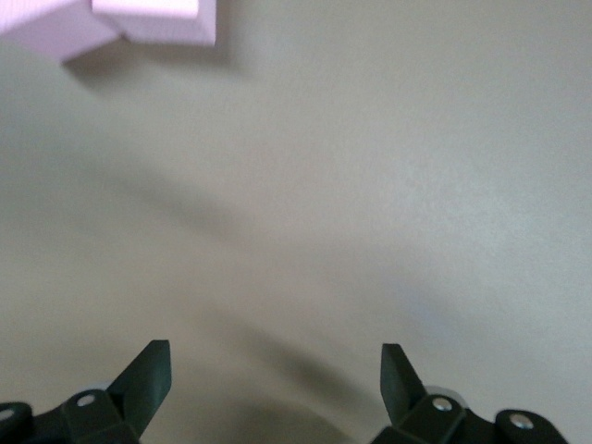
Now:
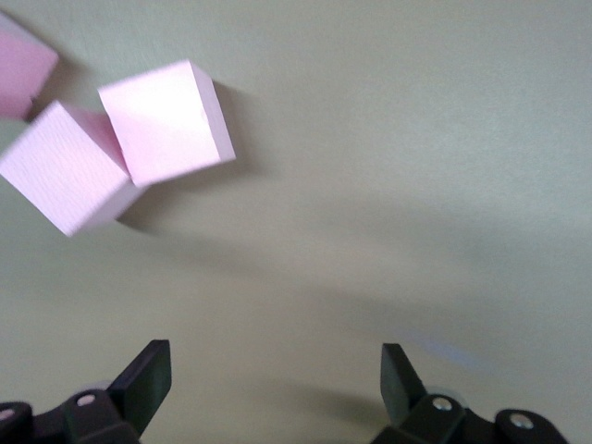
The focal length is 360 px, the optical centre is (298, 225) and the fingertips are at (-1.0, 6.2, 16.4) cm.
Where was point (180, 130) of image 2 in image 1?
out of view
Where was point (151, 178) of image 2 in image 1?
[114, 7]
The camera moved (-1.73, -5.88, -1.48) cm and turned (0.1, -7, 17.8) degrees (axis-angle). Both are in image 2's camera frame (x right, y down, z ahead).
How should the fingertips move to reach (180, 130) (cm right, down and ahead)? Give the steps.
Match in image 1: out of view, so can't triangulate
Estimated depth ≈ 22.4 cm
Right of the camera = (x - centre x) * depth / focal length = (180 - 298) * 22.4 / 360 = -7.3 cm
Down from the camera = (y - centre y) * depth / focal length = (130 - 225) * 22.4 / 360 = -5.9 cm
From the fingertips = (right, down, depth) - fingertips = (-7.3, -5.9, 22.4) - (-1.0, 6.2, 16.4) = (-6.3, -12.1, 6.0) cm
Would the fingertips close on that exact spot? no
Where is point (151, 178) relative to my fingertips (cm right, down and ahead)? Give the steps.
Match in image 1: (114, 7)
Lens distortion: small
Without the rotation = (114, 7) rotated by (-0.1, 7, -17.8) degrees = (113, 77)
Shift in y = 77 - 178 = -101 px
Pixels from centre = 77 - 225 = -148 px
Depth = (focal length * move down - pixels from centre * move ahead) / shift = (360 * (-5.88) - (-148) * (-1.48)) / (-101) = (-2116.8 - 219.04) / (-101) = -2335.84 / (-101) = 23.1 cm
Right of the camera = (x - centre x) * depth / focal length = (151 - 298) * 23.1 / 360 = -9.4 cm
Down from the camera = (y - centre y) * depth / focal length = (178 - 225) * 23.1 / 360 = -3.0 cm
From the fingertips = (right, down, depth) - fingertips = (-9.4, -3.0, 23.1) - (-1.0, 6.2, 16.4) = (-8.4, -9.2, 6.7) cm
Would the fingertips close on that exact spot? no
